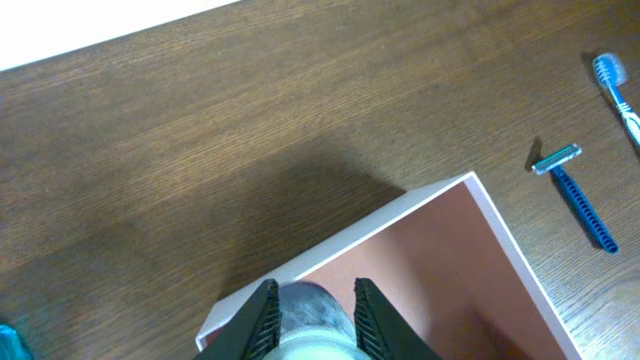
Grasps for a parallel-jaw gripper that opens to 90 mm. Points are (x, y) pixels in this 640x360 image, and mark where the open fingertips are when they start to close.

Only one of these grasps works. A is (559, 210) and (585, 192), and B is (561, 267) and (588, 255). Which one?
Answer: A

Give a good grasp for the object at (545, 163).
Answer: [[550, 209], [586, 183]]

